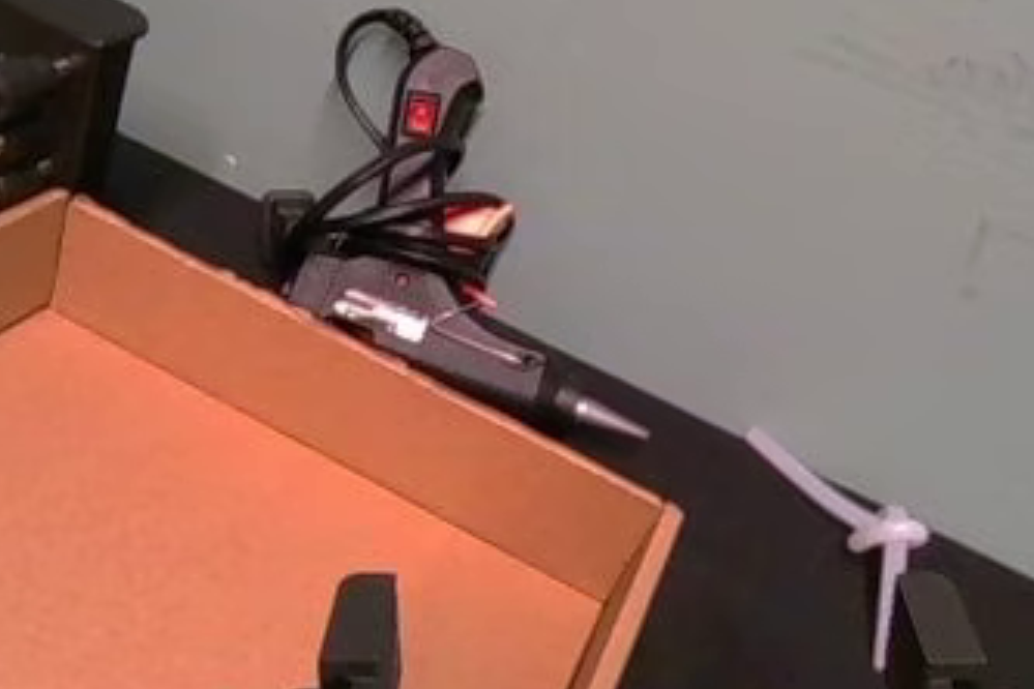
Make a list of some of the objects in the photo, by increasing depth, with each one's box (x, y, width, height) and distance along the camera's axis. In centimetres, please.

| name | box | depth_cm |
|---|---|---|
| white zip tie | [745, 428, 187, 242] | 39.2 |
| black glue gun | [261, 9, 388, 429] | 39.2 |

